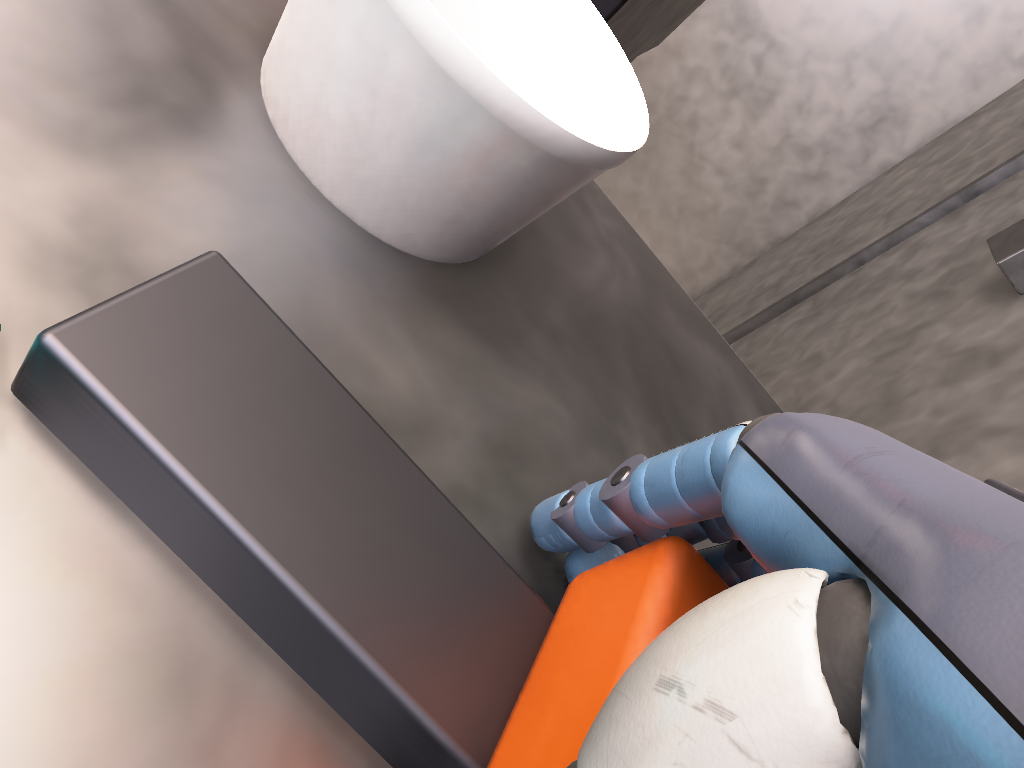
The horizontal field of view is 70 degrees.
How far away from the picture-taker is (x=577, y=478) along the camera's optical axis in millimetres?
213

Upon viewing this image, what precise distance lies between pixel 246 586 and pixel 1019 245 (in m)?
1.132

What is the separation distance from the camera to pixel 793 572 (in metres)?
0.080

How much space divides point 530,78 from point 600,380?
10.6cm

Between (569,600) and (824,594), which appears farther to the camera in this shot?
(569,600)

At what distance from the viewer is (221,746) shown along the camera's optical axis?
0.116 meters

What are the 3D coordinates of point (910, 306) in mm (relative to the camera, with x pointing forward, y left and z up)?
(1192, -655, 127)

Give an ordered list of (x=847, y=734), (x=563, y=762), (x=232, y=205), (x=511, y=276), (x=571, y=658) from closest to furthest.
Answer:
(x=847, y=734) → (x=563, y=762) → (x=571, y=658) → (x=232, y=205) → (x=511, y=276)

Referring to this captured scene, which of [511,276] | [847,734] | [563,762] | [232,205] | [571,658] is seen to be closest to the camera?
[847,734]

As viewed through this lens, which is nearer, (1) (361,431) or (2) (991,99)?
(1) (361,431)

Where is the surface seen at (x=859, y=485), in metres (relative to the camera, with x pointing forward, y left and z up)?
(0.085, -0.041, -0.012)

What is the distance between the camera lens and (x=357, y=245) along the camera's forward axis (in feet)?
0.645

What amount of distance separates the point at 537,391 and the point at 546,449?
0.065 feet

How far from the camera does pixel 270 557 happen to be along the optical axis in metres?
0.118

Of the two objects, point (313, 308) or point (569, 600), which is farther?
point (313, 308)

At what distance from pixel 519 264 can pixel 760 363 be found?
131.0cm

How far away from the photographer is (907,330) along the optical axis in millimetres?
1133

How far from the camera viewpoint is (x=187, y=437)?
11.8 cm

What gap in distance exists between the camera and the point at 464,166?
0.585 feet

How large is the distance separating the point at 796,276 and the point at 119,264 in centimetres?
179.0

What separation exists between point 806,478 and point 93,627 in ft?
0.352

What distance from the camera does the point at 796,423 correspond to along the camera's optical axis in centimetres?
10.7

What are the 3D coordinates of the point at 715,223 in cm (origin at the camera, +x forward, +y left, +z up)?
(216.4, -60.7, 47.9)
